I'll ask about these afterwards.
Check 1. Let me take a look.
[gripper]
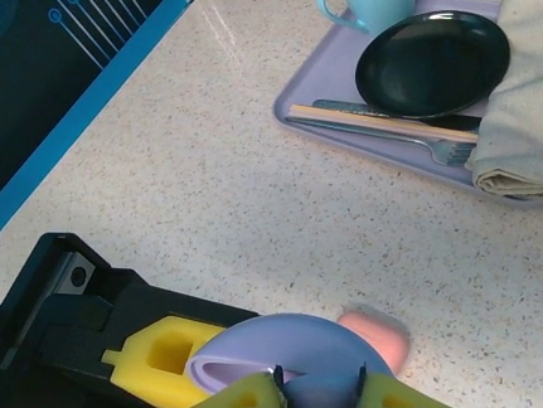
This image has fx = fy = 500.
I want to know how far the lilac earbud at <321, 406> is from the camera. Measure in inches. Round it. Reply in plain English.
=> 3 inches or so.
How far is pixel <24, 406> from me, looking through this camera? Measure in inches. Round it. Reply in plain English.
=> The camera is 5 inches from pixel <24, 406>.
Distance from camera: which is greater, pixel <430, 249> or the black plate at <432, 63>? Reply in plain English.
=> That would be the black plate at <432, 63>.
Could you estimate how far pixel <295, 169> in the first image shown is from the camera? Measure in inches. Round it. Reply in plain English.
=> Looks like 20 inches.
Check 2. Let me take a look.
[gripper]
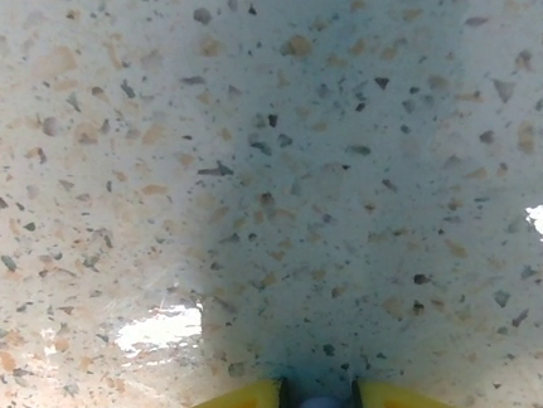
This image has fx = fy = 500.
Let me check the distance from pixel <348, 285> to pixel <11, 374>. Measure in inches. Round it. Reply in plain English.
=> 3 inches or so.
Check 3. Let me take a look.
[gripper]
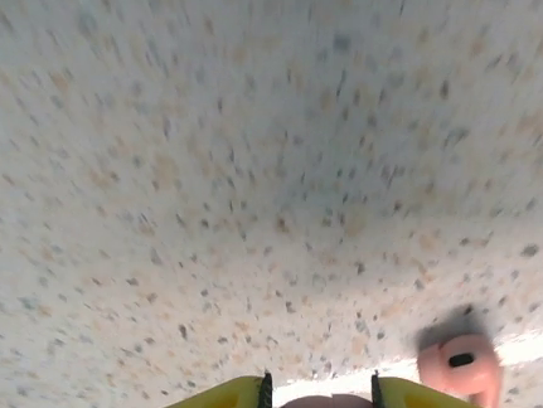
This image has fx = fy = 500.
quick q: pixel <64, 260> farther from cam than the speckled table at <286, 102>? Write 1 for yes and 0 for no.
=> 1
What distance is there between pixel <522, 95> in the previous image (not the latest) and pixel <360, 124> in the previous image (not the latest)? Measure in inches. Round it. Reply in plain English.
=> Looks like 1 inch.
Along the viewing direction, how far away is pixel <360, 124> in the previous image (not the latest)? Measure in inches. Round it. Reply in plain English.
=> It's roughly 3 inches from the lens.
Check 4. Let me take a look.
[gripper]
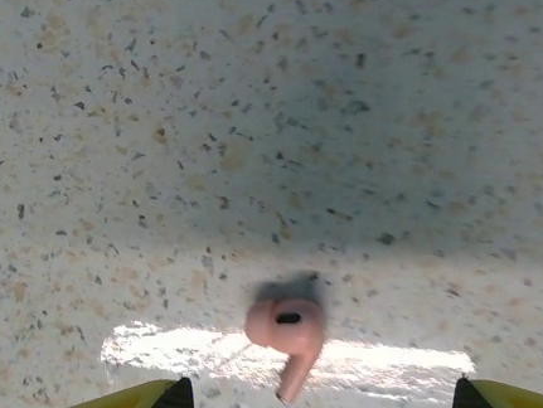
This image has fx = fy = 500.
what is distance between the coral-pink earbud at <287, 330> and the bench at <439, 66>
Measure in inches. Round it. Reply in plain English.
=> Approximately 3 inches.
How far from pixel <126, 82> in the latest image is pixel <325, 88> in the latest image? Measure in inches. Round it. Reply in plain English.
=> Around 2 inches.
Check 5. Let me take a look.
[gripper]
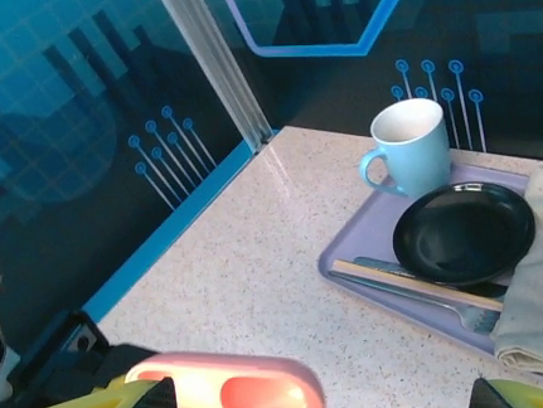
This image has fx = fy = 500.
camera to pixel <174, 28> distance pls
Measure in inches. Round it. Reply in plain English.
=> Estimated at 31 inches.
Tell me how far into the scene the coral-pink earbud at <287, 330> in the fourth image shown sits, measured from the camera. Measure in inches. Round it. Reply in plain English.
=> Estimated at 5 inches.
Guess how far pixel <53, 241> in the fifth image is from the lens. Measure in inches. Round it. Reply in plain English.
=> Its depth is about 29 inches.
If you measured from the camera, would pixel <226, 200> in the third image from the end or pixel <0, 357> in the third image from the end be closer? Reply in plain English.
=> Pixel <226, 200> in the third image from the end is the nearer one.
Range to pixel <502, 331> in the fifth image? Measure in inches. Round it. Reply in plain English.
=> Looks like 16 inches.
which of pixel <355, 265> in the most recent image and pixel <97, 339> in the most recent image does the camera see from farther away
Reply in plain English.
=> pixel <355, 265> in the most recent image
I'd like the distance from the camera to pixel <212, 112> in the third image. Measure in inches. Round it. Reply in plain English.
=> Maybe 6 inches.
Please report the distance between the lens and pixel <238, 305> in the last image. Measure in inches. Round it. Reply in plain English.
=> About 24 inches from the camera.
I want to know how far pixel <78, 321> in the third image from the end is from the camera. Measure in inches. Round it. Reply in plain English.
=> I'd say 6 inches.
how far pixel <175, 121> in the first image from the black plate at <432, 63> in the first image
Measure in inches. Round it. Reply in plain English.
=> Roughly 12 inches in a straight line.
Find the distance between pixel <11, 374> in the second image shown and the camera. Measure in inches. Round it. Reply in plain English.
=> Its depth is about 4 inches.
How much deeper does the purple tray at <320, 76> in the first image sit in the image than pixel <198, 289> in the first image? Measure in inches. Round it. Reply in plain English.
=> Roughly 3 inches.
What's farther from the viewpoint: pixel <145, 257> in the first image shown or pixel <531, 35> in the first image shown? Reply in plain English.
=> Pixel <145, 257> in the first image shown, it's more distant.
